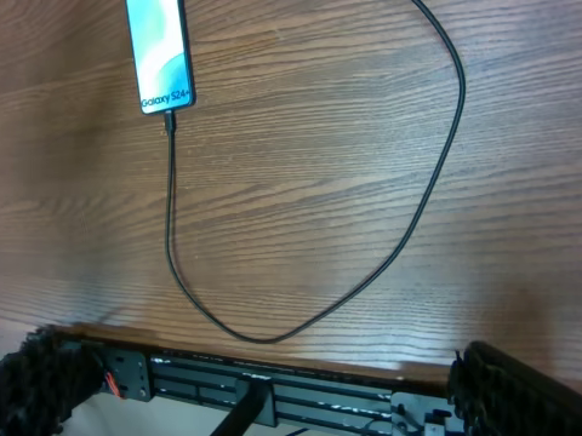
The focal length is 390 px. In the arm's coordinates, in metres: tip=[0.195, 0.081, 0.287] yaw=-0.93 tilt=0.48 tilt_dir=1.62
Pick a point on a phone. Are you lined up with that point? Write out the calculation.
Phone: at (158, 36)
Spot straight below the gripper: (401, 205)
Gap right in the image ≈ -0.271 m
Gap up in the image ≈ 0.176 m
Image right, in the arm's axes = (cos(yaw), sin(yaw)) = (cos(-0.93), sin(-0.93)) = (0.598, -0.802)
Image up, in the arm's axes = (-sin(yaw), cos(yaw)) = (0.802, 0.598)
Move = gap right × image right + gap up × image up = -0.271 × (0.598, -0.802) + 0.176 × (0.802, 0.598) = (-0.021, 0.323) m
Target = tip + move = (0.195, 0.081) + (-0.021, 0.323) = (0.174, 0.404) m
Length of the move = √((-0.021)² + 0.323²) = 0.324 m
Lined up (within 0.02 m)? 0.324 ≥ 0.02, so no
